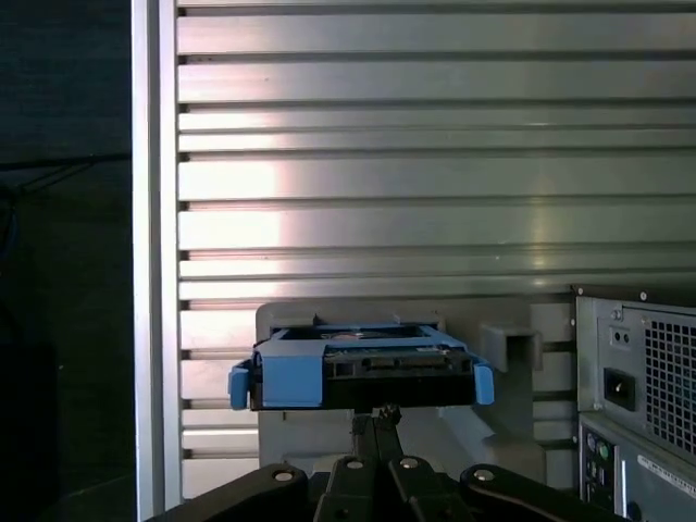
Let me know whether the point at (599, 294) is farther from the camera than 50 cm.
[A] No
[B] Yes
[A]
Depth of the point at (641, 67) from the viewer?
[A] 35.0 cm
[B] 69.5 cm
[A]
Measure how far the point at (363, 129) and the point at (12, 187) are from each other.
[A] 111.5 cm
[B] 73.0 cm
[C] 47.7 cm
[A]
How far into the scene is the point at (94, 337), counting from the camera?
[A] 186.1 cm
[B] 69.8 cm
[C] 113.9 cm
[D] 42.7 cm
[C]
